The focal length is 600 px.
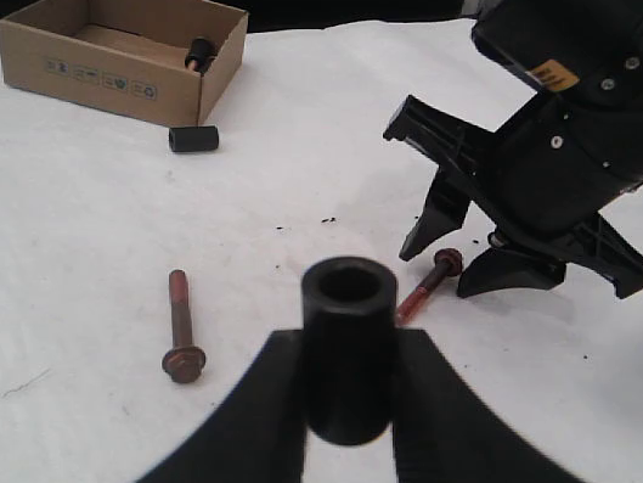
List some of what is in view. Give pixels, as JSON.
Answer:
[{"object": "black sleeve", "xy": [347, 302]}]

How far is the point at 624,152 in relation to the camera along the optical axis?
24.6 centimetres

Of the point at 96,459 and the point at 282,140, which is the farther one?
the point at 282,140

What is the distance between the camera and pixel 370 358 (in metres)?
0.107

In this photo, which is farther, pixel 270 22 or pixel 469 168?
pixel 270 22

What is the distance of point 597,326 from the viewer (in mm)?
367

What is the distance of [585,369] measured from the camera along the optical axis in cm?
33.9

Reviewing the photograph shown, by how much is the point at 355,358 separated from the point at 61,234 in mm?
281

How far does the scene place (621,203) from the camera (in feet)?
1.598

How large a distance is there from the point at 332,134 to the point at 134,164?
161 millimetres

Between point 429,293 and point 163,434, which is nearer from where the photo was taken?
point 163,434

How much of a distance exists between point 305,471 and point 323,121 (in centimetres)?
30.9

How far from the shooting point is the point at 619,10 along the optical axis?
216 millimetres

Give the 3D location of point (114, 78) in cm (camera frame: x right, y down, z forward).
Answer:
(-14.6, -11.6, 42.7)

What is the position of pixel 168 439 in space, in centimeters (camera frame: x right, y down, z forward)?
(-6.4, 8.3, 26.2)

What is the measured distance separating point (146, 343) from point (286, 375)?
0.708ft

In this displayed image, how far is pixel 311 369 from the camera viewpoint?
0.110 meters

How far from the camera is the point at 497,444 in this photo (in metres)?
0.077
